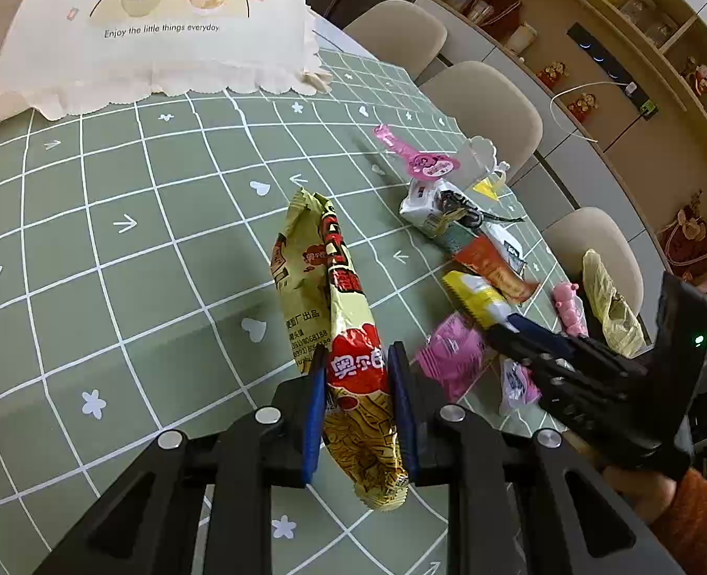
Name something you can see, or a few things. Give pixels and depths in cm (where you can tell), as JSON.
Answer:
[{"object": "yellow snack packet", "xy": [329, 310]}, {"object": "green tablecloth", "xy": [99, 284], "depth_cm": 13.3}]

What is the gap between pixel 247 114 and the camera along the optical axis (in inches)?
9.84

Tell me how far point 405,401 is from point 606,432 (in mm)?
127

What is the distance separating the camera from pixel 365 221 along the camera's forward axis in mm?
259

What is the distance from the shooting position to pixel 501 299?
0.228m

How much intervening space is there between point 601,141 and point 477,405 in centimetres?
132.5

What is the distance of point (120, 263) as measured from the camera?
0.144 m

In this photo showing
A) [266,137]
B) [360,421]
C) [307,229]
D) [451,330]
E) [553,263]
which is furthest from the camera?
[553,263]

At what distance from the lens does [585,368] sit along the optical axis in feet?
0.622

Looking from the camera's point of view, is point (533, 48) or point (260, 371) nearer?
point (260, 371)

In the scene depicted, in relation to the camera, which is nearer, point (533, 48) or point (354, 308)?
point (354, 308)

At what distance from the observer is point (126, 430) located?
0.112 meters

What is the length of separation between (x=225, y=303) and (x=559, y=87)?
1458 millimetres

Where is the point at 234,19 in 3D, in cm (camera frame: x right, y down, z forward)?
(-12.1, -26.7, 22.1)

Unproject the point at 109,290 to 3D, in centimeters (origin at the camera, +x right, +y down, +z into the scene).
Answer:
(-13.0, 0.3, 13.5)

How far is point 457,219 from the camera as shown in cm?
26.6

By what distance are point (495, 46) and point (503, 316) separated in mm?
1151

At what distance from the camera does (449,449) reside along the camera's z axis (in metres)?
0.069
